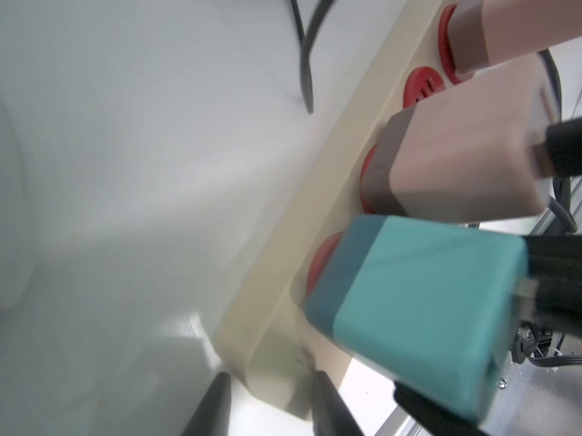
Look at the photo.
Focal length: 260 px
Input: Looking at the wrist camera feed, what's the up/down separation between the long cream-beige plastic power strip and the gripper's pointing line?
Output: Up by 0.5in.
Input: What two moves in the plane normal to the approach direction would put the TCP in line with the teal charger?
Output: Right by 1.4in; up by 1.7in.
